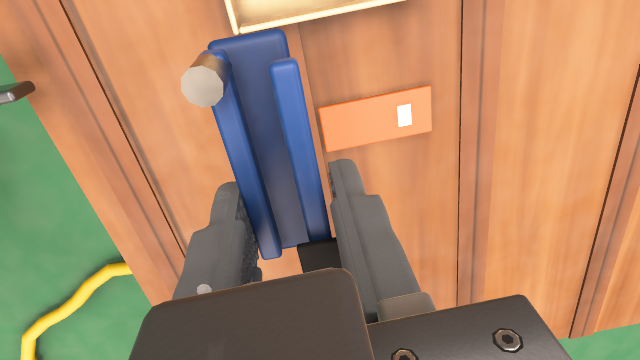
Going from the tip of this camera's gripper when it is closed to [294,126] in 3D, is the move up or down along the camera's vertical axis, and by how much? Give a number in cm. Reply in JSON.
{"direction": "up", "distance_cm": 2.5}

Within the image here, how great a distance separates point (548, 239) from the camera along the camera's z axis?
1.288ft

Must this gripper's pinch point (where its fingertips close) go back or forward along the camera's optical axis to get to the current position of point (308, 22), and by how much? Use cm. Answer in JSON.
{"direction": "forward", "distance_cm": 10.7}

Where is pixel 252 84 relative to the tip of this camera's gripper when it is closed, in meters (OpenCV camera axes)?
(-0.011, -0.040, -0.031)

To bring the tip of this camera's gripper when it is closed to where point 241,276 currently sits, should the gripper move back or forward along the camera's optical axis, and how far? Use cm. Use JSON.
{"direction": "back", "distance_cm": 3.7}

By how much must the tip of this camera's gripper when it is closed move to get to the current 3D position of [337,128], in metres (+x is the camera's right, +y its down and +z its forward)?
(0.026, -0.049, 0.145)

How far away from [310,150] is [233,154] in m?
0.03

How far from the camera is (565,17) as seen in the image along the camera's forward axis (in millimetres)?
279

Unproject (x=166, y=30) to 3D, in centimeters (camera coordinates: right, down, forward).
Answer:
(-10.5, -10.2, 25.9)

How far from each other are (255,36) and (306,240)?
0.09 m

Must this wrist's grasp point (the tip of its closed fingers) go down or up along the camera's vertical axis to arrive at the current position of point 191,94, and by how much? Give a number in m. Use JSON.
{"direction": "up", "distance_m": 0.032}

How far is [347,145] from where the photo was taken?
0.31m

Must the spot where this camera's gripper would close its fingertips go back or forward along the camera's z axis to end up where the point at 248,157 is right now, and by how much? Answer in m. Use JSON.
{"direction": "back", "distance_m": 0.025}

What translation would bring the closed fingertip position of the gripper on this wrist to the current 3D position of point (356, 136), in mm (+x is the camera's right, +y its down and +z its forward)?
(41, -43, 150)

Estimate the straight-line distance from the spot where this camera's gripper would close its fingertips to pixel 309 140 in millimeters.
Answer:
42

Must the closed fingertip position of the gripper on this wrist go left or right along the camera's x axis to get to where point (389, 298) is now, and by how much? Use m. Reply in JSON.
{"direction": "right", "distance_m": 0.028}

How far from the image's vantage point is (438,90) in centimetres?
29.9

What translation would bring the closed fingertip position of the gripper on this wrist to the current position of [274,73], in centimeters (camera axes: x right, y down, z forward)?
(-0.2, -3.9, -4.7)

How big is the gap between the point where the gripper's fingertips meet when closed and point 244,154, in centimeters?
3.4

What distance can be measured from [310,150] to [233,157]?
28 millimetres
